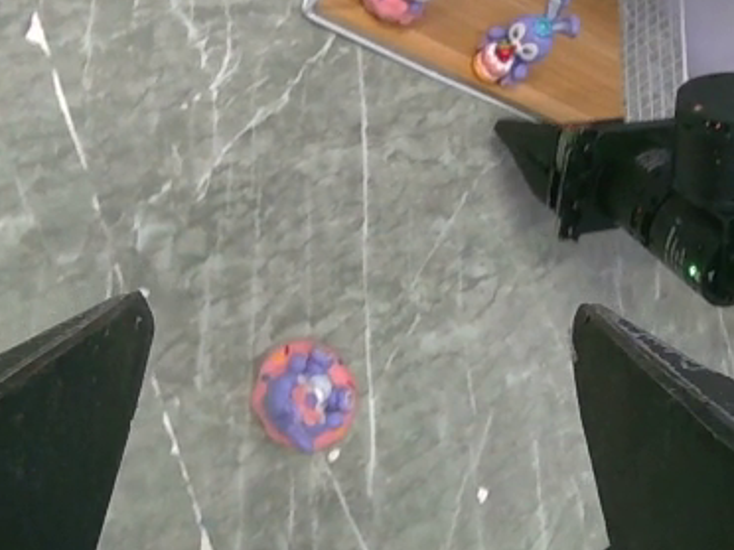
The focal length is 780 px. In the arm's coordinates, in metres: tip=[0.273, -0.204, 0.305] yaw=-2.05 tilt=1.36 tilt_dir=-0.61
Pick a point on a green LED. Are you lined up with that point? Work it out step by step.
Green LED: at (691, 271)
Going straight down, the gripper lands at: (72, 475)
Offset right in the picture ≈ 0.275 m
Offset up in the picture ≈ 0.113 m
Picture right, in the arm's axes = (cos(yaw), sin(yaw)) = (cos(-2.05), sin(-2.05)) = (-0.461, -0.887)
Picture up, in the arm's axes = (-sin(yaw), cos(yaw)) = (0.887, -0.461)
Move = offset right × picture right + offset up × picture up = 0.275 × (-0.461, -0.887) + 0.113 × (0.887, -0.461) = (-0.027, -0.296) m
Goal = tip + move = (0.273, -0.204) + (-0.027, -0.296) = (0.246, -0.500) m
Distance to move = √((-0.027)² + (-0.296)²) = 0.297 m
Lined up (within 0.02 m)? 0.297 ≥ 0.02, so no
